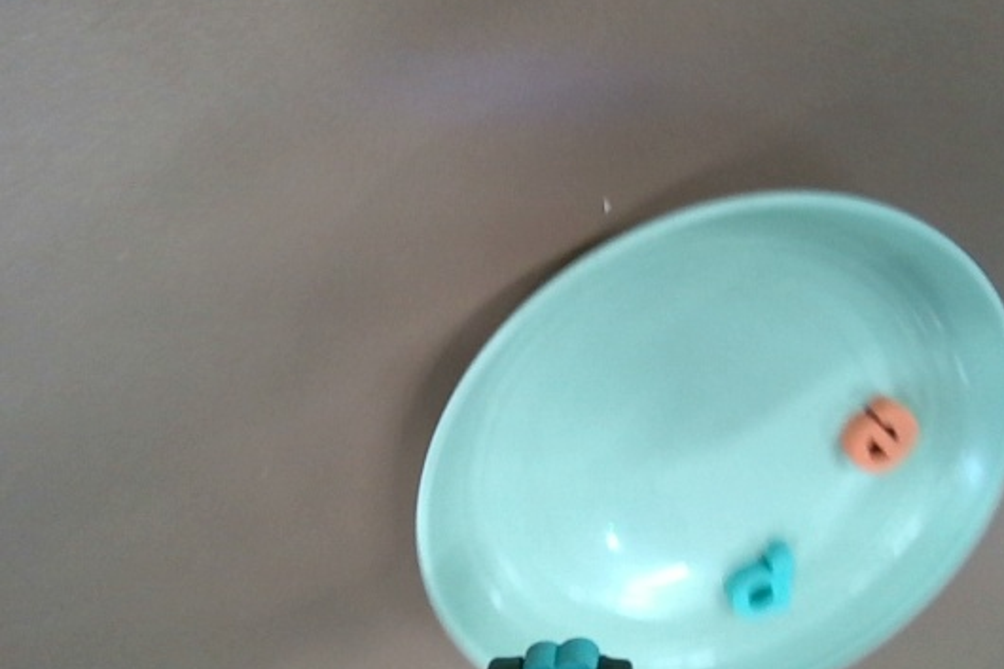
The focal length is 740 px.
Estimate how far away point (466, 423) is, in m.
0.205
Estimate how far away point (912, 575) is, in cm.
27.9
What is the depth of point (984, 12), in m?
0.193
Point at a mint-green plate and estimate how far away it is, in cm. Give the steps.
Pixel: (637, 434)
Endpoints: (438, 612), (1001, 304)
Size in the image = √((1001 - 438)² + (612 - 304)²) = 642 px
Physical size ≈ 19.4 cm
Distance = focal length × physical size / size in the image = 740 × 19.4 / 642 = 22.4 cm
